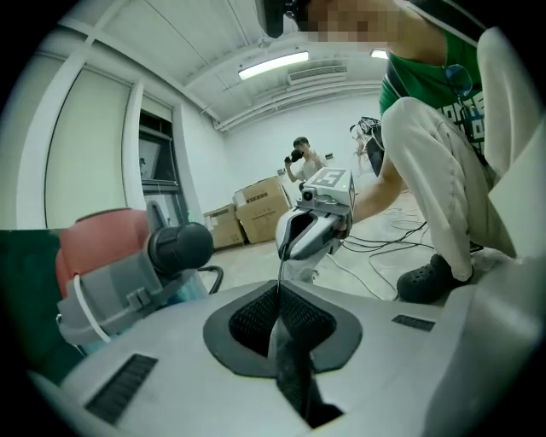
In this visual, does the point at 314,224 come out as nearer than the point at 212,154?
Yes

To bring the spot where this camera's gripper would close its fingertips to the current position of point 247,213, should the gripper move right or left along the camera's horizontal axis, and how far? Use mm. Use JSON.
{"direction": "left", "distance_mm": 313}

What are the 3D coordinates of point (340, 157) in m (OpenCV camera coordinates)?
(1.430, -1.304, 2.479)

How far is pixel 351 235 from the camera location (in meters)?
0.839

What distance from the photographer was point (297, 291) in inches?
3.48

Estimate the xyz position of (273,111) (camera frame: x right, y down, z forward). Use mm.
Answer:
(-41, -2478, 2506)

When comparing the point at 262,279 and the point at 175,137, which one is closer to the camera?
the point at 262,279

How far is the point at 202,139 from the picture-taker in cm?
194.8

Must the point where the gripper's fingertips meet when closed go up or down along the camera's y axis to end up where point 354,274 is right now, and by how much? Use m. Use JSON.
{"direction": "down", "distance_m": 0.190}

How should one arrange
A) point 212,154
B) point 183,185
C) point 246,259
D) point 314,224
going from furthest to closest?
point 212,154 → point 183,185 → point 246,259 → point 314,224

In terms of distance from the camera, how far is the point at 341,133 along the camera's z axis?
2.378 m

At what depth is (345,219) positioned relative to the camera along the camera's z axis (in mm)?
198

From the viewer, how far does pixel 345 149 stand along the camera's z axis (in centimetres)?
242.6

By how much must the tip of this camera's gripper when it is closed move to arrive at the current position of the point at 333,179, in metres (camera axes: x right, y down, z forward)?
(0.095, -0.120, 0.102)

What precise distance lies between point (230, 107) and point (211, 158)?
1.420m

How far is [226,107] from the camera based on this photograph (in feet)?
7.433

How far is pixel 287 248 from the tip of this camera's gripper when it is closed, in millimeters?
55

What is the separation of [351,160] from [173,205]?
3416 mm

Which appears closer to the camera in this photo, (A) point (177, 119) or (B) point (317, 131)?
(A) point (177, 119)

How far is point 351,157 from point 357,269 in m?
2.808

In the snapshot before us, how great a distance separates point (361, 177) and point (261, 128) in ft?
8.128

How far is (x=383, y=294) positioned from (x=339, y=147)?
9.782 ft

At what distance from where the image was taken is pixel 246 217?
1427mm

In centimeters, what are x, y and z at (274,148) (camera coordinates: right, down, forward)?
(-2.1, -154.4, 270.1)

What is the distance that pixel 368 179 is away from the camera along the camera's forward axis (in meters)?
2.176

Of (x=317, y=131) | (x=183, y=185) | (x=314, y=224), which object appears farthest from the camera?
(x=317, y=131)

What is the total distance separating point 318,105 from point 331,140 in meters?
0.951
